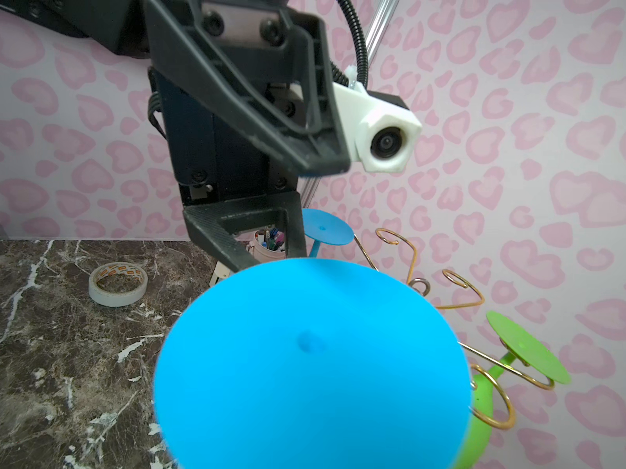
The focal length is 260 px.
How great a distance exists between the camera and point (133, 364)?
0.415 meters

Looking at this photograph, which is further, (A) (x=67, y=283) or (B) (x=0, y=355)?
(A) (x=67, y=283)

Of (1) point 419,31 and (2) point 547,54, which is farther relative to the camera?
(1) point 419,31

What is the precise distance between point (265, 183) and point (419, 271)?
1.907ft

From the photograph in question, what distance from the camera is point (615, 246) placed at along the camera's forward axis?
16.74 inches

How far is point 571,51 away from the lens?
0.471m

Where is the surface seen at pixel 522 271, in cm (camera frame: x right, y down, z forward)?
(39.7, 6.7, 50.6)

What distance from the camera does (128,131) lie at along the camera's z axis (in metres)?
0.565

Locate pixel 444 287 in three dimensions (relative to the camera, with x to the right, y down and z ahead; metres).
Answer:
(0.299, 0.114, 0.604)

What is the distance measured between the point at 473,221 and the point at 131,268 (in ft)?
2.388

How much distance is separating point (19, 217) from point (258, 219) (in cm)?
70.1

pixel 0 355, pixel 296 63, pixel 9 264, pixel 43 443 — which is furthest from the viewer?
pixel 9 264

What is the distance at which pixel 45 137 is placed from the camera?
1.628ft

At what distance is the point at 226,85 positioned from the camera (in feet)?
0.250

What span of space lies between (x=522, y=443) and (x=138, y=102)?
98.4 centimetres

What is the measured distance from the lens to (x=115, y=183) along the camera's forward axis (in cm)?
60.4

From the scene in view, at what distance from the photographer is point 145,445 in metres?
0.344

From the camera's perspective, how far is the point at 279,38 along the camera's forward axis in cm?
10.4

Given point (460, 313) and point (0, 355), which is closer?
point (0, 355)

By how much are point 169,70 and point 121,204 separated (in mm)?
693

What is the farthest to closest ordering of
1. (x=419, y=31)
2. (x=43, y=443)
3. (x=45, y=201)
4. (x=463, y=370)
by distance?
(x=419, y=31), (x=45, y=201), (x=43, y=443), (x=463, y=370)

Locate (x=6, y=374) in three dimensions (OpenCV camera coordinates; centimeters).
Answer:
(-40.8, 17.4, 33.9)

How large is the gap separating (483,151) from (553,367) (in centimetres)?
44.9
